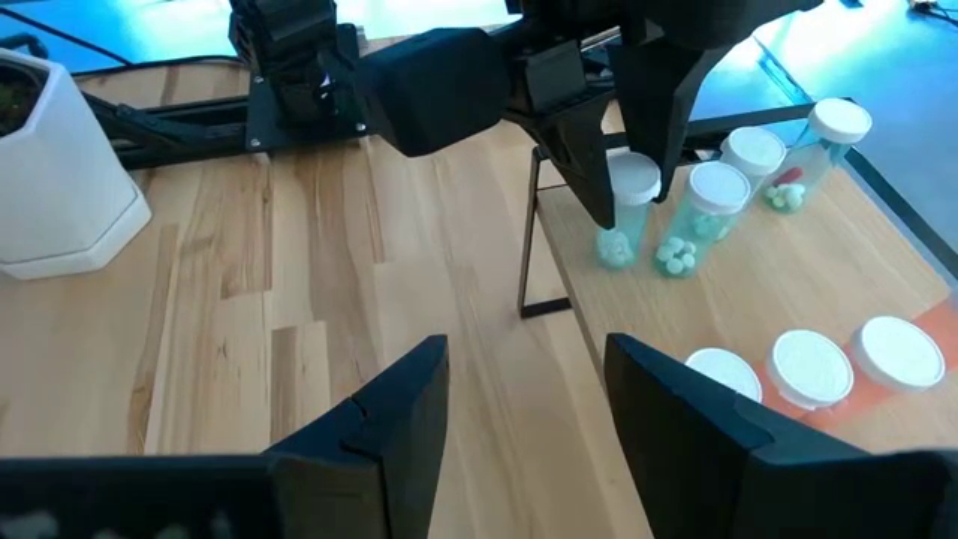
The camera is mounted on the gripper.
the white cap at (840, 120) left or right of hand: Right.
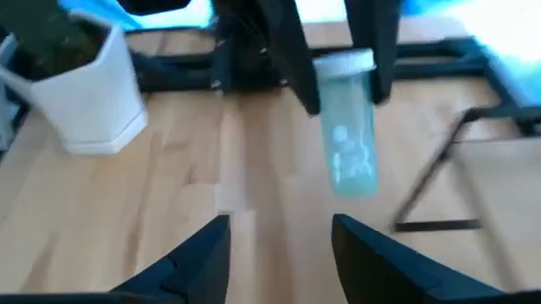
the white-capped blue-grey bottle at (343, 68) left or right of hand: Right.
